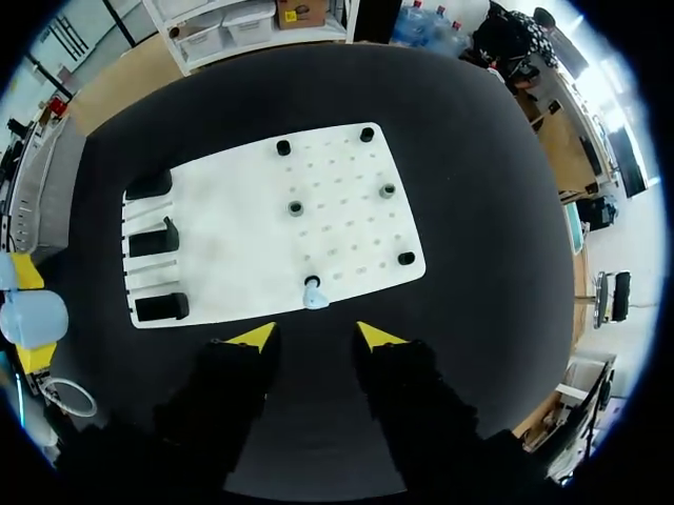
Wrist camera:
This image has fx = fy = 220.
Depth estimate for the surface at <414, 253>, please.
~18.4 cm
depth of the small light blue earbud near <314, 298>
~14.5 cm
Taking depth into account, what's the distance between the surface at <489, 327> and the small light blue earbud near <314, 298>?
~20.2 cm
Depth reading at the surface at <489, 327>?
~18.5 cm
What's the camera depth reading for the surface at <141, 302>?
~14.2 cm
